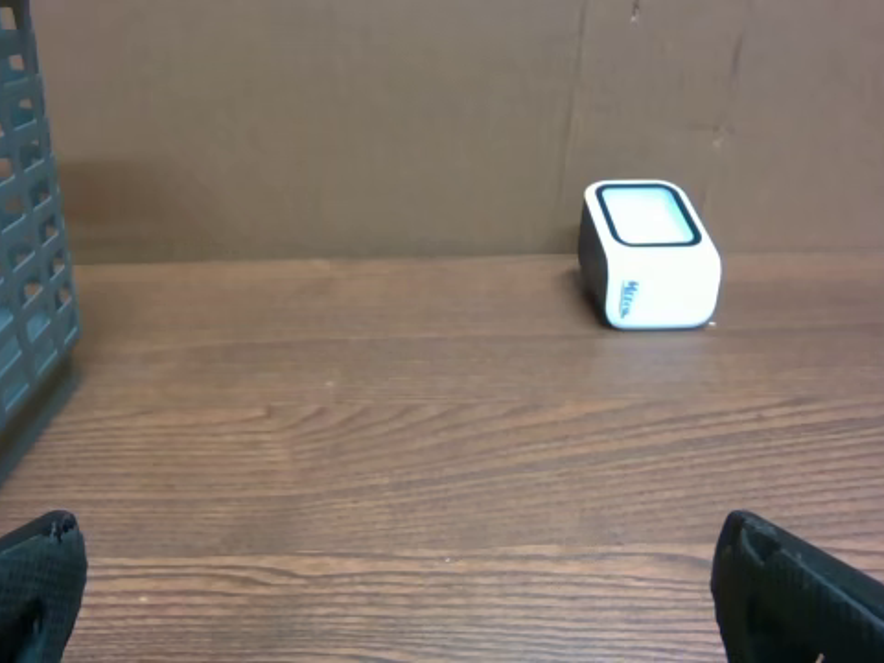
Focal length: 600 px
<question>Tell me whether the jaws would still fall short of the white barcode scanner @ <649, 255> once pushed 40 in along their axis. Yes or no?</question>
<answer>no</answer>
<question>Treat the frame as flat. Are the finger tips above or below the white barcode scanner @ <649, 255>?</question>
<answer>below</answer>
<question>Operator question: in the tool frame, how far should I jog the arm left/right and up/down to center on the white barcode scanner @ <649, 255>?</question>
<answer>right: 200 mm / down: 77 mm</answer>
